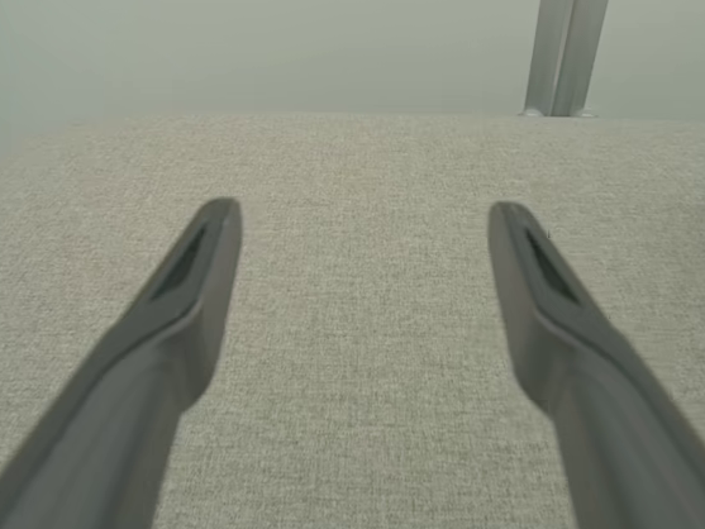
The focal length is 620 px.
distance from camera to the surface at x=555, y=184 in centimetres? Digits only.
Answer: 37.0
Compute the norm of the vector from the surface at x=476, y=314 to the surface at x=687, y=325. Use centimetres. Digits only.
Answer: 9.3
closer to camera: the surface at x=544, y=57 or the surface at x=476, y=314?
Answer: surface at x=476, y=314
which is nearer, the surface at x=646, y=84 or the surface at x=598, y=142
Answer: surface at x=598, y=142
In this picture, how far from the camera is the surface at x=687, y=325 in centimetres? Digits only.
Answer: 27.8
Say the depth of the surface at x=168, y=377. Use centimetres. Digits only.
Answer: 7.7
